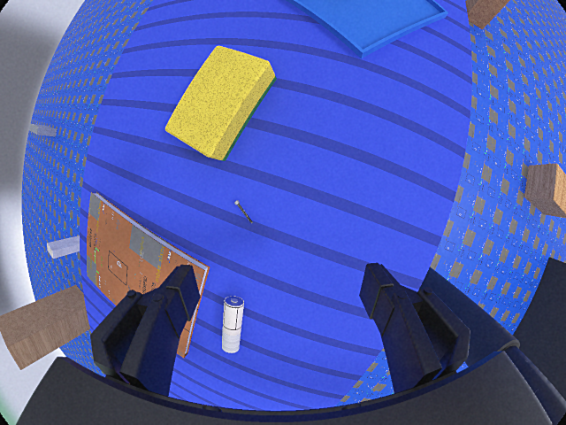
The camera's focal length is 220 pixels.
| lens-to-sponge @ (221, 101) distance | 16.6 centimeters. |
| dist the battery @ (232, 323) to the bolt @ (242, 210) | 11.9 centimeters. |
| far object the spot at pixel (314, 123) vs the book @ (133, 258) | The book @ (133, 258). |
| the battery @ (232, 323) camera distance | 20.1 centimeters. |
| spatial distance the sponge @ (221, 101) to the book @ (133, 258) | 21.9 centimeters. |
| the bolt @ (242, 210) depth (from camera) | 20.4 centimeters. |
